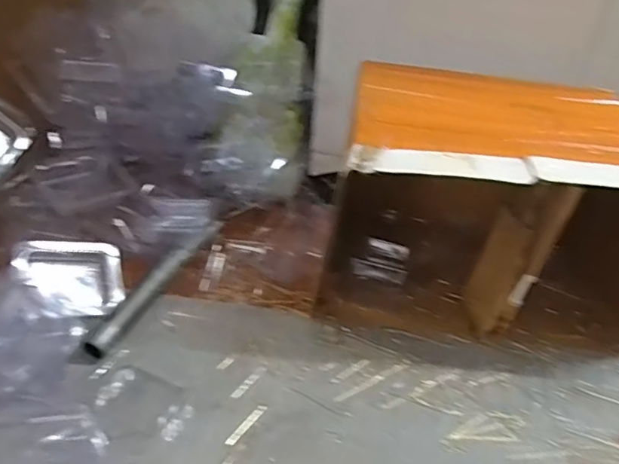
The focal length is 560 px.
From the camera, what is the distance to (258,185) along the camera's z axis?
74.1 cm

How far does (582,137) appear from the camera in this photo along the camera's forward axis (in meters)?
0.56

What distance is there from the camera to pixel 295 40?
75.3cm

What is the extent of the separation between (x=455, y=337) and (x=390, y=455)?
171mm

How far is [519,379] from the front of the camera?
54.7cm

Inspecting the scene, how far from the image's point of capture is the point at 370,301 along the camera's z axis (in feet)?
2.04

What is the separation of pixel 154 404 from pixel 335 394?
6.29 inches

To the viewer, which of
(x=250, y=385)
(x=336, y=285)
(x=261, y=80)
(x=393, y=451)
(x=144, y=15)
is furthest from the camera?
(x=144, y=15)

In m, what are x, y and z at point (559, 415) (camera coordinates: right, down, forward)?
(0.233, 0.171, 0.508)

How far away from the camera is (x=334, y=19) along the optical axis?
2.390 ft

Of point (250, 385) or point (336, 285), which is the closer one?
point (250, 385)

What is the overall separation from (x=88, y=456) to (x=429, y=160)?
36.5 centimetres

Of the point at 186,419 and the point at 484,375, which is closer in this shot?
the point at 186,419

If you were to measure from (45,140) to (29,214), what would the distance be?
0.09m

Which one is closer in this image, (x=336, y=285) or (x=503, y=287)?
(x=503, y=287)

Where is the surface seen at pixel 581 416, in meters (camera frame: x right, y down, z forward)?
(0.254, 0.173, 0.507)

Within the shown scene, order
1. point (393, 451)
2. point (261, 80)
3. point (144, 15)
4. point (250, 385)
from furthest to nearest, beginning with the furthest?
point (144, 15) → point (261, 80) → point (250, 385) → point (393, 451)

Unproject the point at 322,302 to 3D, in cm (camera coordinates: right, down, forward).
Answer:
(1.4, 7.6, 60.6)

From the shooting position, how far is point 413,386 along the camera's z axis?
0.53 m

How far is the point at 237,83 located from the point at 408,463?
0.50 m

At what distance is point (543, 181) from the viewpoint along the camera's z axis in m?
0.48

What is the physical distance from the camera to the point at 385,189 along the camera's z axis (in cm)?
71.5

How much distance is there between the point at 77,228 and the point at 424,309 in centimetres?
38.8
